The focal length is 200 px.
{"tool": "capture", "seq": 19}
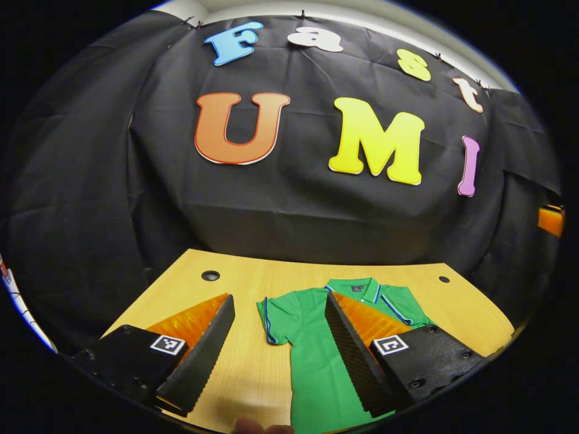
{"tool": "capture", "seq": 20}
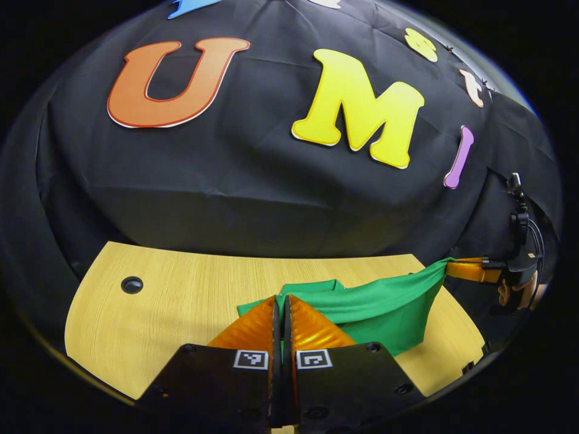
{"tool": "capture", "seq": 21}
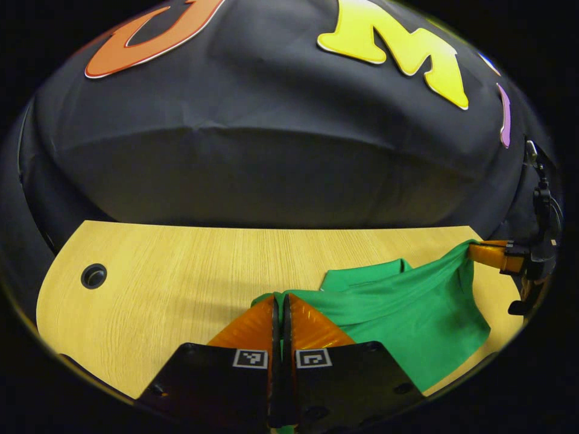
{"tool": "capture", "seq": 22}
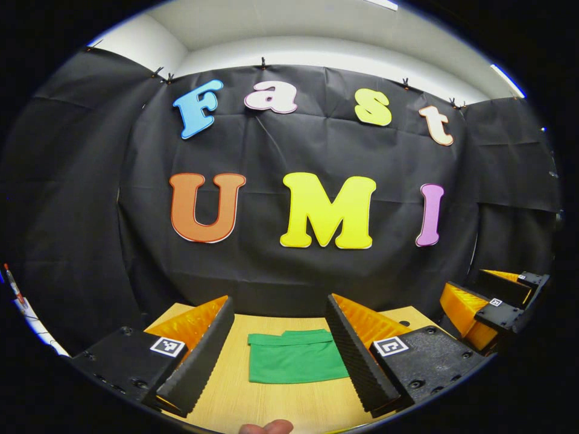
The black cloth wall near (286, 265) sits 684 mm from the camera.
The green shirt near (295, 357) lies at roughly 433 mm from the camera.
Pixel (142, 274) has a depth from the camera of 635 mm.
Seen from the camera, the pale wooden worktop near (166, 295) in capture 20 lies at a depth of 303 mm.
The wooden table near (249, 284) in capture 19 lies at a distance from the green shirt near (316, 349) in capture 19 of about 271 mm.
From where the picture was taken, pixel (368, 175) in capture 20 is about 462 mm away.
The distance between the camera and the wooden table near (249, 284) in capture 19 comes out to 482 mm.
